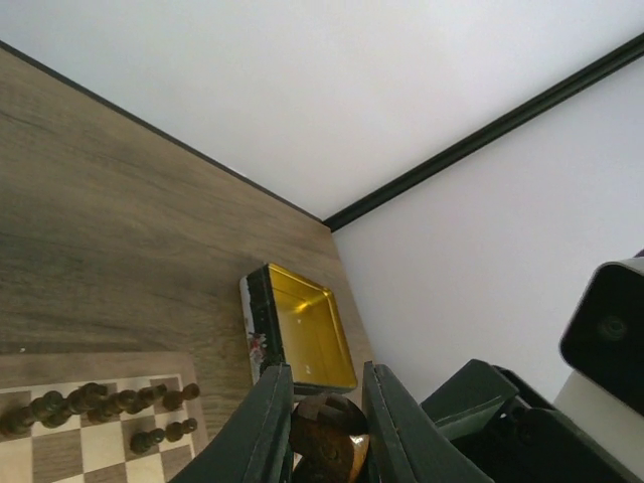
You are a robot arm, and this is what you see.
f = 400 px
Prompt: Can you tell if the spot at pixel (98, 328) is closer to the camera than the spot at pixel (403, 206)? (Y/N)
Response: Y

Prompt: Has the spot at pixel (113, 340) got more than 8 inches of space between it and the camera? (Y/N)
Response: Y

Prompt: Please report the distance between the lens and the spot at pixel (628, 376). Report lengths in inches. Round it. Leave out the unit.
Response: 5

Prompt: i need the depth for the spot at pixel (169, 186)
Report lengths in inches. Round it. Leave out the unit.
Response: 21

Prompt: What's the camera depth reading for the spot at pixel (548, 259)? Report lengths in inches. Round it. Leave out the unit.
Response: 30

